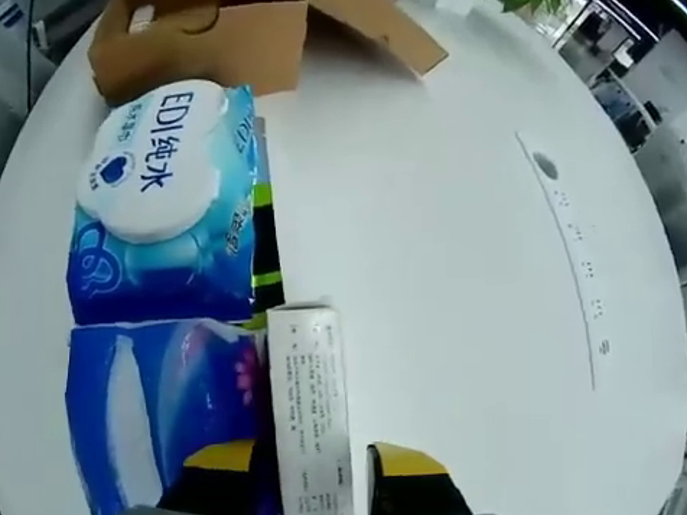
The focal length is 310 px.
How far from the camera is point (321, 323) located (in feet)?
0.355

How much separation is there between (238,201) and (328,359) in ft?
0.283

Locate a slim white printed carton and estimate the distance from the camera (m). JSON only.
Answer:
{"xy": [315, 458], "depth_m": 0.090}

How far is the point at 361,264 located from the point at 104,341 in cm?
14.7

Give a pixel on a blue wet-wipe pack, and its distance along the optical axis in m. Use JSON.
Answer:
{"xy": [169, 205], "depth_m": 0.105}

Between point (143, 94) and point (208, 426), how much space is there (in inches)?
8.64

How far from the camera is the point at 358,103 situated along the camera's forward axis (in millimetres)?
248

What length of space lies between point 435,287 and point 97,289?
193 millimetres

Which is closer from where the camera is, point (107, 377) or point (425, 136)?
point (107, 377)

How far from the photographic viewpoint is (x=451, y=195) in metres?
0.231

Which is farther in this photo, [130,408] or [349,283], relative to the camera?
[349,283]

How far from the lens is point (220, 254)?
123 mm

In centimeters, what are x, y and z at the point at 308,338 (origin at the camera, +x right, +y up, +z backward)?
(-1.2, -2.9, -10.5)

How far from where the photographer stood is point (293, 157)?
0.686 feet

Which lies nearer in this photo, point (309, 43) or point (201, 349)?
point (201, 349)

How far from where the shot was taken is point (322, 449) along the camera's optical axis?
0.302ft

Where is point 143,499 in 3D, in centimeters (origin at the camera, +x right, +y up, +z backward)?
(-7.2, -8.7, -6.6)

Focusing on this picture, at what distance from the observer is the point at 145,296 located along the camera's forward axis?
0.106 m

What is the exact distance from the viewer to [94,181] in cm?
10.1
